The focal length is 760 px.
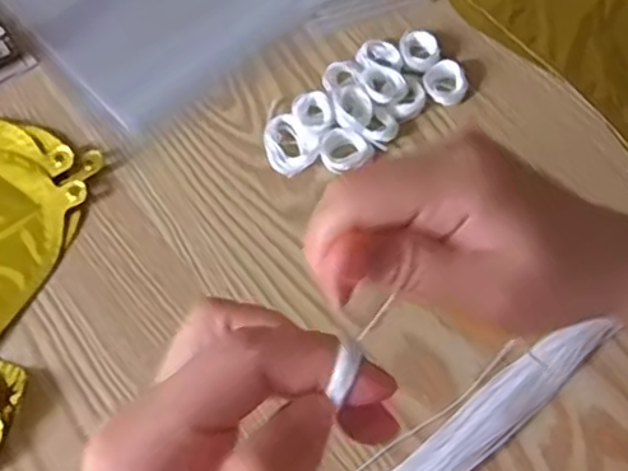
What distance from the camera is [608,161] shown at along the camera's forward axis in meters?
0.429

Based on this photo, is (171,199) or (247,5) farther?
(247,5)

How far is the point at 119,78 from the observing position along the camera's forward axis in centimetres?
49.5

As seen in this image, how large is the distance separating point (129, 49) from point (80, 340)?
0.190 meters

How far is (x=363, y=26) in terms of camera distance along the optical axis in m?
0.489

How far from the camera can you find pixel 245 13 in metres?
0.506

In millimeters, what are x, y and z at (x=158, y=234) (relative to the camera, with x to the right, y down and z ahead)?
(-83, -1, 447)

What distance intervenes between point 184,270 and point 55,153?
10.7cm

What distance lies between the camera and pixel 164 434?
0.183 metres

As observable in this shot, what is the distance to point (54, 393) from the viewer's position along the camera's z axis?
1.370 feet

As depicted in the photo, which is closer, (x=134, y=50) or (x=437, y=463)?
(x=437, y=463)

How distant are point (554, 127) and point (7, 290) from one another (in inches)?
12.68

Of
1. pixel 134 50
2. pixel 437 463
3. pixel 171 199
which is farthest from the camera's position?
pixel 134 50

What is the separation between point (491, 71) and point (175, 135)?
196 mm

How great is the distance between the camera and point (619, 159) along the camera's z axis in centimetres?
42.8

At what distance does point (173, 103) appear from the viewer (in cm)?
48.2

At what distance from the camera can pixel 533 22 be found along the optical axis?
0.469 metres

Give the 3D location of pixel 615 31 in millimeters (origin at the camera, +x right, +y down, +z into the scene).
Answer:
(190, -129, 448)

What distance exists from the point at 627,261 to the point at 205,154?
0.923ft

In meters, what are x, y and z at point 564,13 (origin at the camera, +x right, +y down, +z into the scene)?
(0.161, -0.143, 0.461)

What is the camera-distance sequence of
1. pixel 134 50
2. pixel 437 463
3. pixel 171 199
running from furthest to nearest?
1. pixel 134 50
2. pixel 171 199
3. pixel 437 463

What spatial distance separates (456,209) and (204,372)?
0.079 m
